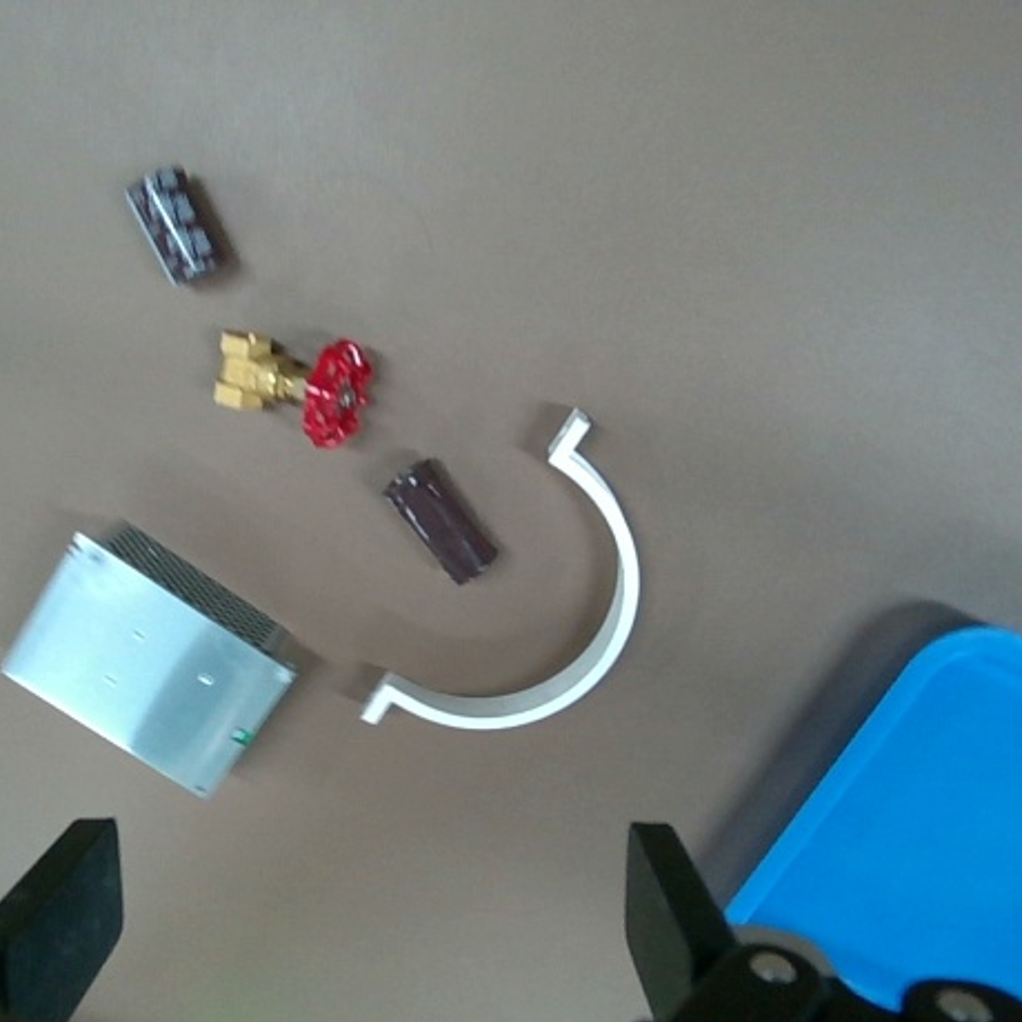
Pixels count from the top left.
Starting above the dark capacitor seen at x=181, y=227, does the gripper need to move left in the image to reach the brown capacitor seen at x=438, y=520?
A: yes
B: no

B: no

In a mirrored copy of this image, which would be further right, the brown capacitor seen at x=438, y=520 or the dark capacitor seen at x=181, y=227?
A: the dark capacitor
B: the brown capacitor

A: the dark capacitor

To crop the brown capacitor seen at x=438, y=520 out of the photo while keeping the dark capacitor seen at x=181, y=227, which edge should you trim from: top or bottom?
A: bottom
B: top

A: bottom

